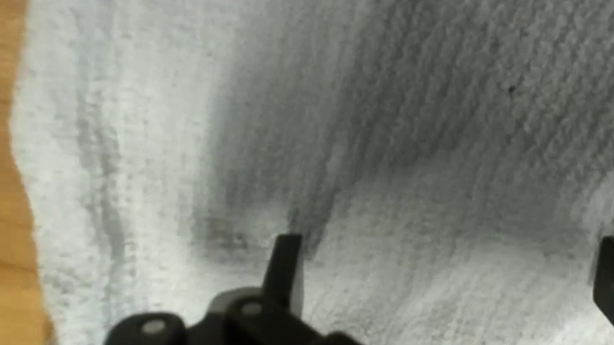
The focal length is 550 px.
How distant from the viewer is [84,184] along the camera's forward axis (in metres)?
0.170

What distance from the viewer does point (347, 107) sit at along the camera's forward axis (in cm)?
15.4

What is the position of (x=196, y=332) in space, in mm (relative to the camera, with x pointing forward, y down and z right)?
(117, 34, -23)

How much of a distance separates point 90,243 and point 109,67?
6.1cm

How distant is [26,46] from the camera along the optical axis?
148 millimetres

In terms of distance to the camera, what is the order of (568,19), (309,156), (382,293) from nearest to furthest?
(568,19) < (309,156) < (382,293)

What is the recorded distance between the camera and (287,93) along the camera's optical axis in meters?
0.152

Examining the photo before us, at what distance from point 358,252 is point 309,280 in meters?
0.020

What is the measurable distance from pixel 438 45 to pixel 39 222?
13.2cm

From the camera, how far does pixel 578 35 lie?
14.2 centimetres

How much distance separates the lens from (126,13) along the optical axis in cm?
14.3

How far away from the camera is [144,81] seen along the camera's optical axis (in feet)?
0.500

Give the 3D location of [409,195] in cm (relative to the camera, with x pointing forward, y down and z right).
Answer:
(16.8, 0.7, 3.2)

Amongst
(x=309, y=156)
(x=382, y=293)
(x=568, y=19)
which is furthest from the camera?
(x=382, y=293)

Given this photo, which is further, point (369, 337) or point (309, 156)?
point (369, 337)

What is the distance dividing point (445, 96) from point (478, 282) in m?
0.072

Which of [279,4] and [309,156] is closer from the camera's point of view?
[279,4]

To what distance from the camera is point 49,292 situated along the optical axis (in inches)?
7.56

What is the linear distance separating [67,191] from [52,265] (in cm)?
3.1

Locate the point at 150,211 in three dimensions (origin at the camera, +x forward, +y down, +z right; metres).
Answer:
(0.174, 0.012, -0.048)

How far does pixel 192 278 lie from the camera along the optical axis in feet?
0.615

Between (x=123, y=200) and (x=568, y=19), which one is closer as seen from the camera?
(x=568, y=19)
